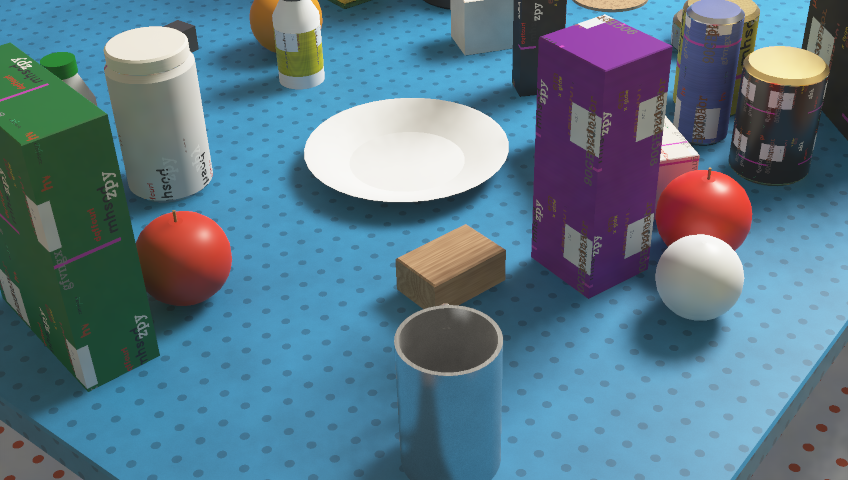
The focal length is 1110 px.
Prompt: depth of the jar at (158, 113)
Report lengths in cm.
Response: 97.0 cm

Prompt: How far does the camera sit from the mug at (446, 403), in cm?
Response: 68.2 cm

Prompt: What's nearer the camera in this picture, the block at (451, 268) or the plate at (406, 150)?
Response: the block

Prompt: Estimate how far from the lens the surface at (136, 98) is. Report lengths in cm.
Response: 96.0 cm

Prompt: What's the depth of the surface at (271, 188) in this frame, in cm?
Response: 104.4 cm

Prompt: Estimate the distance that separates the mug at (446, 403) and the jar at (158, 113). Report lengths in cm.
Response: 43.4 cm

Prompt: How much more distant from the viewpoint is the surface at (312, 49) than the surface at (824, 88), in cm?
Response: 21.0 cm

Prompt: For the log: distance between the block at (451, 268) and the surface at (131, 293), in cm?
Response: 24.6 cm

